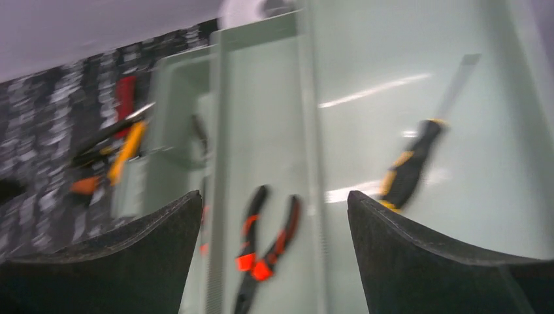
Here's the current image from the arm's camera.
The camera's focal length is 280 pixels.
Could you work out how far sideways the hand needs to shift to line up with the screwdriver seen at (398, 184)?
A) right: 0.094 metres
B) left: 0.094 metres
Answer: A
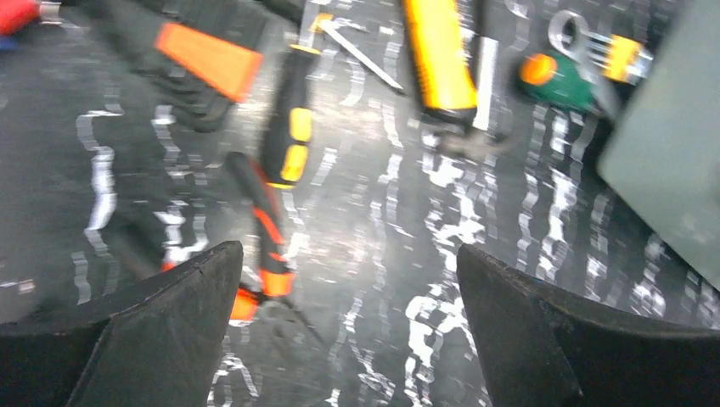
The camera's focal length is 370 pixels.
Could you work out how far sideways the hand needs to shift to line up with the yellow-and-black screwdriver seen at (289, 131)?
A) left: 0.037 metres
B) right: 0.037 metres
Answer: A
